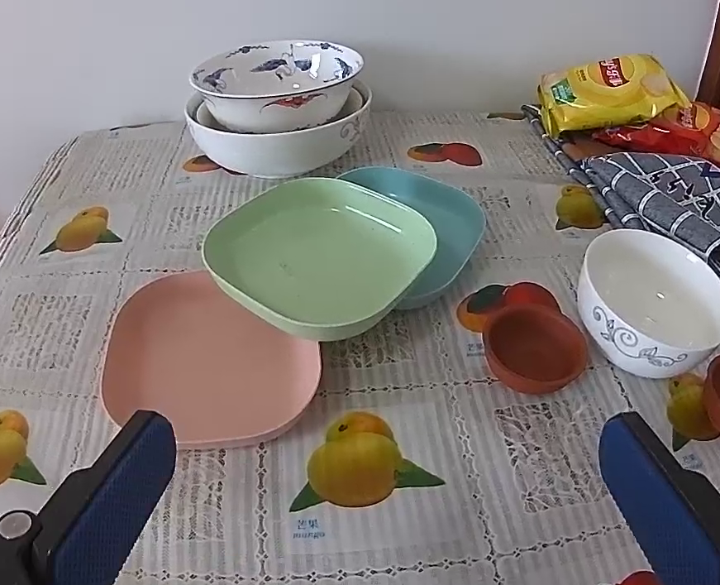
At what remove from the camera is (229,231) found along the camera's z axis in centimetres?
35.6

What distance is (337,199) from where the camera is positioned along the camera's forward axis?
39.7cm

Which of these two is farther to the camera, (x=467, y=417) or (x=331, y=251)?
(x=331, y=251)

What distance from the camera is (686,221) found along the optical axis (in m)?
0.370

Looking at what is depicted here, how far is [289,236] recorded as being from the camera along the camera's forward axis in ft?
1.241

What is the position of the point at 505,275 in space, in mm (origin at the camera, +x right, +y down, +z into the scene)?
(119, -13, 406)

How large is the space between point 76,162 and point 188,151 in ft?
0.486

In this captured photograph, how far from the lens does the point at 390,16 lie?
1.851ft

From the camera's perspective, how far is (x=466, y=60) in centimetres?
61.2

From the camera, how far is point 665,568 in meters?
0.070

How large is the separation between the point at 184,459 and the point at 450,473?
160 millimetres

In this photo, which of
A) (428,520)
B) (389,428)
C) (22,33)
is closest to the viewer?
(428,520)

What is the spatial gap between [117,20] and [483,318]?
1.798 feet

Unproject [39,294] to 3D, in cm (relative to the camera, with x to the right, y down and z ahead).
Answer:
(-27.8, 0.5, 37.8)

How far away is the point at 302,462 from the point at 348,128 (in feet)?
1.009

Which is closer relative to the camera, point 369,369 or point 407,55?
point 369,369

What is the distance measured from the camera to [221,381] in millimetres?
321

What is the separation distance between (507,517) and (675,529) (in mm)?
212

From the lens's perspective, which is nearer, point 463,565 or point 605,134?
point 463,565

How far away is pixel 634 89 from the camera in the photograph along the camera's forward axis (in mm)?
505

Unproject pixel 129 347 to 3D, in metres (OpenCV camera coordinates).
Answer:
(-0.160, 0.039, 0.327)

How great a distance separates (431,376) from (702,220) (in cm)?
27.6

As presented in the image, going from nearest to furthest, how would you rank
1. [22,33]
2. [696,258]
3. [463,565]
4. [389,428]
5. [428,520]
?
[463,565] < [428,520] < [389,428] < [696,258] < [22,33]
